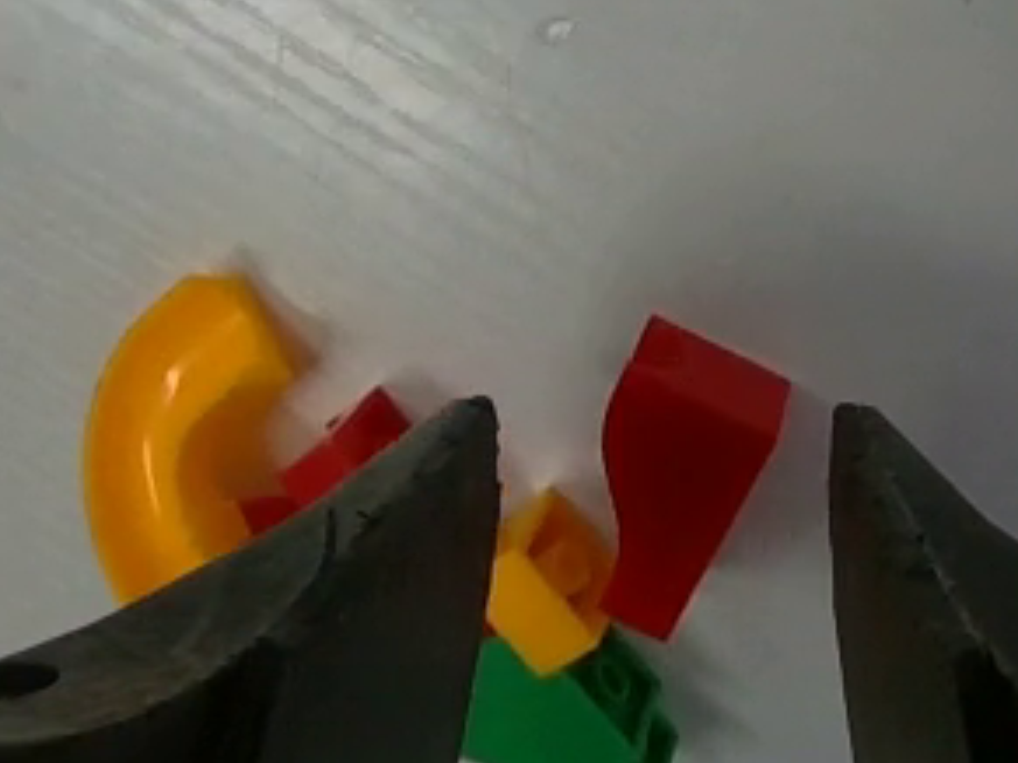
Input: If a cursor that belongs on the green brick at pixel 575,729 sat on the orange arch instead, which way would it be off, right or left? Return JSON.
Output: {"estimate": "left"}
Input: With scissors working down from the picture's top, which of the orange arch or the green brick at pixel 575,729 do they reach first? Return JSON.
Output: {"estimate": "the orange arch"}
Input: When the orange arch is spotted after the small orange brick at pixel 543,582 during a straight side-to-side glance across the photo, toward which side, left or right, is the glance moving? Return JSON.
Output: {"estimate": "left"}
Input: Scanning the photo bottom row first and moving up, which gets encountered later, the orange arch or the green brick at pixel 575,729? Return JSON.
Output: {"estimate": "the orange arch"}
